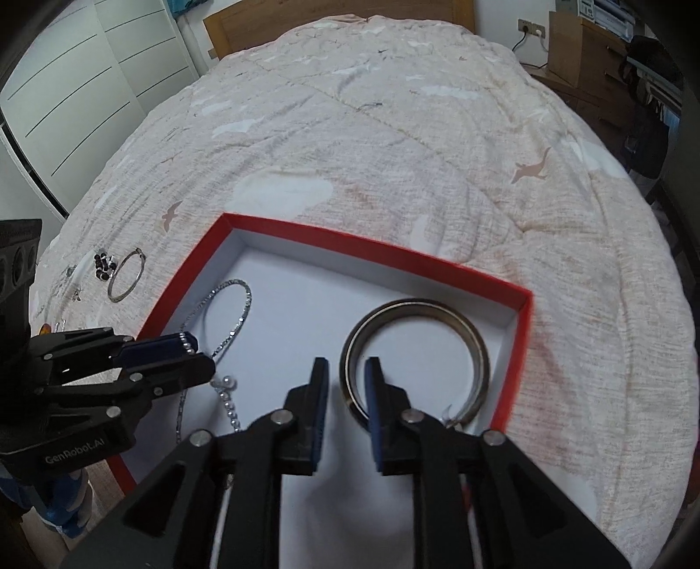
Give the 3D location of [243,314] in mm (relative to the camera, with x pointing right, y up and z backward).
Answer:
(-70, -14, -173)

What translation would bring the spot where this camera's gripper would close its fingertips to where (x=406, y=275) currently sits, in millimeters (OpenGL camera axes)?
(31, 47, -10)

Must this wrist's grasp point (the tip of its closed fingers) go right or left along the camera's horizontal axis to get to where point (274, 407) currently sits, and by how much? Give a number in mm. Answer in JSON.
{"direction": "left", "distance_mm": 42}

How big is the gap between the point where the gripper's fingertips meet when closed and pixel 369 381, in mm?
24

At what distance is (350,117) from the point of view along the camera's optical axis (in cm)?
30.3

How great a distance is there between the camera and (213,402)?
14.6cm

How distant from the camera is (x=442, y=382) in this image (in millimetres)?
123

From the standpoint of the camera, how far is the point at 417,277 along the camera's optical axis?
13.6cm

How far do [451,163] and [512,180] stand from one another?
5.7 cm

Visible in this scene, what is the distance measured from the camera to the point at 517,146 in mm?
203

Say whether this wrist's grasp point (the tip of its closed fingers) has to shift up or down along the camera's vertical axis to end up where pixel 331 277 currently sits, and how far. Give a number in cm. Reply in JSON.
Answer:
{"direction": "up", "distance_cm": 4.8}

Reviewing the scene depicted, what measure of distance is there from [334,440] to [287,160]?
0.257 m

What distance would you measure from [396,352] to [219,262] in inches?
5.69

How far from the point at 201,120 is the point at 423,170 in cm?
57.7

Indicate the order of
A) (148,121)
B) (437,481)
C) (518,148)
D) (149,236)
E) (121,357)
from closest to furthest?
1. (437,481)
2. (121,357)
3. (518,148)
4. (149,236)
5. (148,121)

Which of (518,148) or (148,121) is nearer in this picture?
(518,148)

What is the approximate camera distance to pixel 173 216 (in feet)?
0.825

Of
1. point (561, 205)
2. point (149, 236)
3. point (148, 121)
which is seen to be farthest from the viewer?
point (148, 121)

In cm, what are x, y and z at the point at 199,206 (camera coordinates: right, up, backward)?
(-15.8, 9.5, -24.7)

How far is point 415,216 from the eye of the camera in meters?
0.178

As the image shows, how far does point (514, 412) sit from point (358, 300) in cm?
11.0

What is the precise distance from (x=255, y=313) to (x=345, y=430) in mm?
96

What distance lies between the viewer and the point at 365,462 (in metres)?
0.115

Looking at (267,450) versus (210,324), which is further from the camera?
(210,324)

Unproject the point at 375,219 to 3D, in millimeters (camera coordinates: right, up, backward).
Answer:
(20, 53, -183)

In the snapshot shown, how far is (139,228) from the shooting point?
0.875 ft

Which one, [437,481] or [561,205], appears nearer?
[437,481]
